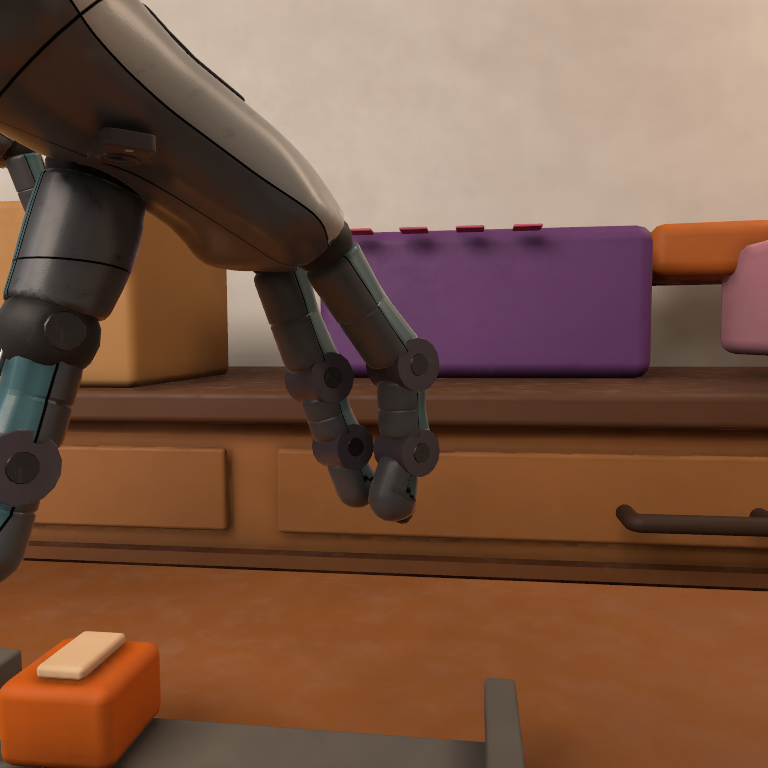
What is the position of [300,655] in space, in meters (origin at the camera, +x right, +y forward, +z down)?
(-0.073, 0.589, 0.238)

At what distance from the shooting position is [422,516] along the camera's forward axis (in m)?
0.996

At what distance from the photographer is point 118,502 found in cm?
105.9

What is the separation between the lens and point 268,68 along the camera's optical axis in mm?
1897

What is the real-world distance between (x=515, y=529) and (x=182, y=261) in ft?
2.462

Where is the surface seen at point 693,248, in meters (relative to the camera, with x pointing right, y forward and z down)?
(0.624, 1.355, -0.273)

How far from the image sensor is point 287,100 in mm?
1896

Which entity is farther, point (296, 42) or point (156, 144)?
point (296, 42)

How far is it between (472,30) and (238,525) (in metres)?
1.480

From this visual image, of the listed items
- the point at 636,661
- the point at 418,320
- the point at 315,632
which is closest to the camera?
the point at 636,661

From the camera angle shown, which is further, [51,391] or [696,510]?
[696,510]

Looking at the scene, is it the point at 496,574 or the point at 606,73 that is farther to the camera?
the point at 606,73

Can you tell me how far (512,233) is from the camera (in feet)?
4.047

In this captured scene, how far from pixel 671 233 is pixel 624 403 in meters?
0.608

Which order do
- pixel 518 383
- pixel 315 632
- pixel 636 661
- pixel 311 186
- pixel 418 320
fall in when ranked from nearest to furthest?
1. pixel 311 186
2. pixel 636 661
3. pixel 315 632
4. pixel 518 383
5. pixel 418 320

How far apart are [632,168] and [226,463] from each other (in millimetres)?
1364

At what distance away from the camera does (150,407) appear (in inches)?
39.90

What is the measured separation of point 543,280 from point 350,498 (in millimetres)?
1013

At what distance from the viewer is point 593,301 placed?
3.991 feet

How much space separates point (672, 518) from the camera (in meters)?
0.844

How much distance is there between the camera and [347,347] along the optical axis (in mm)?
1282

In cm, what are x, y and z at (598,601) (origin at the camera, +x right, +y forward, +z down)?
(22.5, 70.6, 22.8)

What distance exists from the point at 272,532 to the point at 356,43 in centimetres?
143.2
